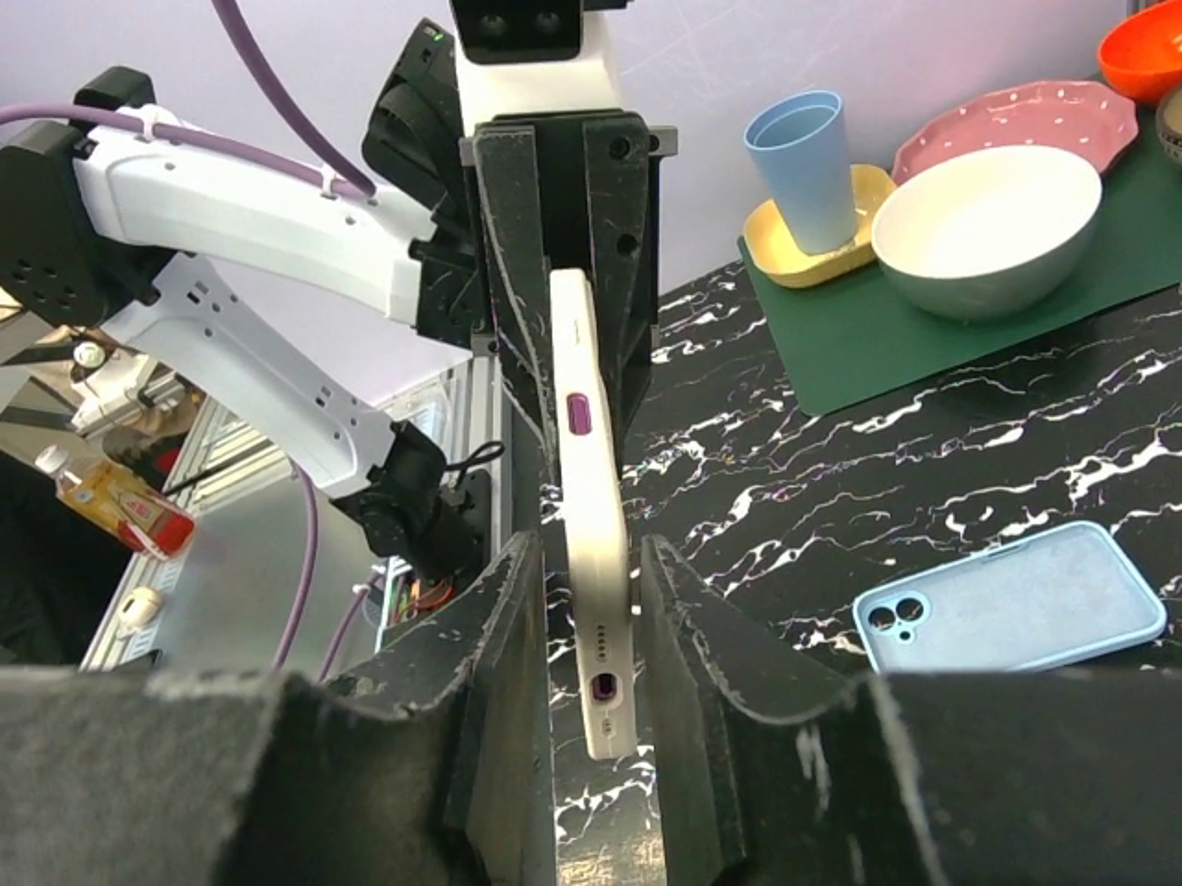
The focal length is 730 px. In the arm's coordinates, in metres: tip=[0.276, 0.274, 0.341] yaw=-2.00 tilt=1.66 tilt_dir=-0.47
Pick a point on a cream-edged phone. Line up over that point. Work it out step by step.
Cream-edged phone: at (593, 508)
Where the gripper would land: (589, 545)
Offset right in the image: about 0.004 m
Offset up in the image: about 0.003 m
Image right, in the arm's axes = (cos(yaw), sin(yaw)) = (cos(-2.00), sin(-2.00)) = (-0.416, -0.909)
Image up, in the arm's axes = (-sin(yaw), cos(yaw)) = (0.909, -0.416)
Move = offset right * image right + offset up * image up = 0.004 * (-0.416, -0.909) + 0.003 * (0.909, -0.416) = (0.001, -0.005) m
Target = tip + move = (0.276, 0.274) + (0.001, -0.005) = (0.277, 0.269) m
Distance to move = sqrt(0.001^2 + (-0.005)^2) = 0.005 m
Lined up before the move (within 0.02 m)? 0.005 < 0.02, so yes
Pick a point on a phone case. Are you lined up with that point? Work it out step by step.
Phone case: at (1053, 598)
Where the gripper would land: (589, 545)
Offset right in the image: about 0.143 m
Offset up in the image: about 0.140 m, ignoring height (the point only appears below the landing spot because of the viewpoint)
Image right, in the arm's axes = (cos(yaw), sin(yaw)) = (cos(-2.00), sin(-2.00)) = (-0.416, -0.909)
Image up, in the arm's axes = (-sin(yaw), cos(yaw)) = (0.909, -0.416)
Move = offset right * image right + offset up * image up = 0.143 * (-0.416, -0.909) + 0.140 * (0.909, -0.416) = (0.068, -0.188) m
Target = tip + move = (0.276, 0.274) + (0.068, -0.188) = (0.344, 0.086) m
Distance to move = sqrt(0.068^2 + (-0.188)^2) = 0.200 m
Lined up (within 0.02 m)? 0.200 >= 0.02, so no
